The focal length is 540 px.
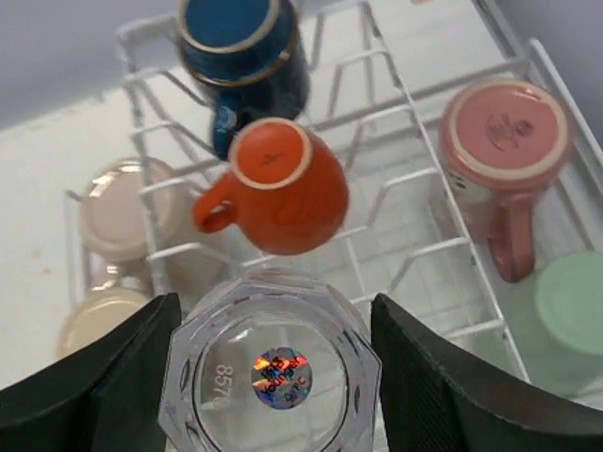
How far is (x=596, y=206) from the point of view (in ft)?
1.659

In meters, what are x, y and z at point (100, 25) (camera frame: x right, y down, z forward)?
(-0.230, -0.229, 0.605)

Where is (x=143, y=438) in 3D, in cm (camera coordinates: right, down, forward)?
(-2.8, 3.7, 9.3)

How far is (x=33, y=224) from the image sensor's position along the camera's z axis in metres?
0.590

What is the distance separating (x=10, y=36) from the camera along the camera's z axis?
0.581 metres

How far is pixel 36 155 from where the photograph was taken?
0.625 metres

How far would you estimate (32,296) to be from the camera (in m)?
0.557

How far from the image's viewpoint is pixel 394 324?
113 mm

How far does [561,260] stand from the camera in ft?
1.042

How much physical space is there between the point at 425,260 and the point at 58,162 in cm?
42.6

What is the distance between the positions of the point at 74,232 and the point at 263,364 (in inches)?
20.41

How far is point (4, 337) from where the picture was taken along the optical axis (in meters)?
0.544

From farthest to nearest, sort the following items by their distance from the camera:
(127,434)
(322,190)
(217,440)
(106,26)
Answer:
(106,26), (322,190), (217,440), (127,434)

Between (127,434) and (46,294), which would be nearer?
(127,434)

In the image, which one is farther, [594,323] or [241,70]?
[594,323]

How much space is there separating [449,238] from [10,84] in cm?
54.4

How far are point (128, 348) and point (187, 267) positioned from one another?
0.341m

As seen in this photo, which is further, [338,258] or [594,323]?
[338,258]

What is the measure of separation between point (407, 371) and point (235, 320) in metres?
0.045

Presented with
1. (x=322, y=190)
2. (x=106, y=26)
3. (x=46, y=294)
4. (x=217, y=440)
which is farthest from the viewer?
(x=106, y=26)

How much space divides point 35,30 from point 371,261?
44.7cm

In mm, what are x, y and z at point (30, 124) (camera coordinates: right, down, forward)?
(-332, -125, 645)

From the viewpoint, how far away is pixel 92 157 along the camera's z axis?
2.006 feet
